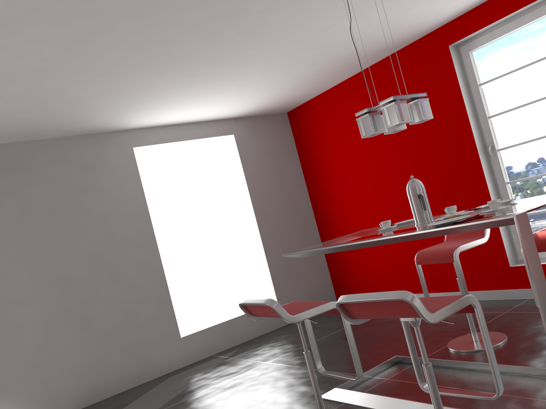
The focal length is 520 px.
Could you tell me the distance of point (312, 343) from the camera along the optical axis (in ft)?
10.2

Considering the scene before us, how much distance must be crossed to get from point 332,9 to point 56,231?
3263mm

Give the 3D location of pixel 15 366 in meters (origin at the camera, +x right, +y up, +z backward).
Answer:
(-2.30, -1.44, -4.58)

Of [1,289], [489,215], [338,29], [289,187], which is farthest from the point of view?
[289,187]

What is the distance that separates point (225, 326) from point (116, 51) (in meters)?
3.39

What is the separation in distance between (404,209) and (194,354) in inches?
108

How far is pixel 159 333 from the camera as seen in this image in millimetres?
5365

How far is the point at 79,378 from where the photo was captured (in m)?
4.86

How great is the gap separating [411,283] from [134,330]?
2.98 metres

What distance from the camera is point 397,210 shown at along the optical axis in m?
5.67

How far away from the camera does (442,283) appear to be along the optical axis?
5367mm

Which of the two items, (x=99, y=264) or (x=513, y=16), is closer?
(x=513, y=16)

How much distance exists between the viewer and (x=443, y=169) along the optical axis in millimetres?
5110

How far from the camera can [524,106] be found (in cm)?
449

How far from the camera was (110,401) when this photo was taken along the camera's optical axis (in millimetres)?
4830

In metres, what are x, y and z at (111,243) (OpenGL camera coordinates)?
(-1.65, -0.40, -5.25)

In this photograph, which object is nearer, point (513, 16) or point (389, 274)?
point (513, 16)

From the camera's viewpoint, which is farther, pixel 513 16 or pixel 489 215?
pixel 513 16

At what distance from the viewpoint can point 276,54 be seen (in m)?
4.39

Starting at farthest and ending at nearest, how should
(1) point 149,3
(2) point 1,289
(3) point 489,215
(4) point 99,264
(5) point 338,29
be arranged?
1. (4) point 99,264
2. (2) point 1,289
3. (5) point 338,29
4. (1) point 149,3
5. (3) point 489,215

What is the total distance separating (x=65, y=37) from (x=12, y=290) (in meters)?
2.66

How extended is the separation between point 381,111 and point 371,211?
9.69 ft

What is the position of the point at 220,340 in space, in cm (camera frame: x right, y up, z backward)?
(-59, -151, -574)
